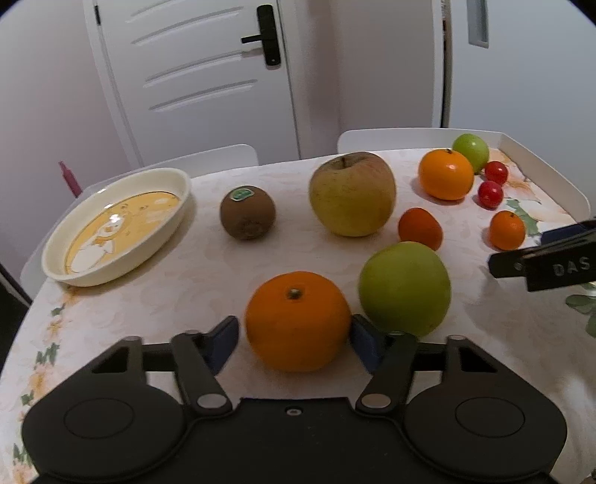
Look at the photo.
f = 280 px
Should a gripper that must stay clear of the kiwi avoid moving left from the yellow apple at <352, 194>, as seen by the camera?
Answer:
yes
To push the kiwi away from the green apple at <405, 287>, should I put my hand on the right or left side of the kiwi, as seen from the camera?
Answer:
right
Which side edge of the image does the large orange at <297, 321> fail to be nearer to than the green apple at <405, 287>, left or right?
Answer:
right
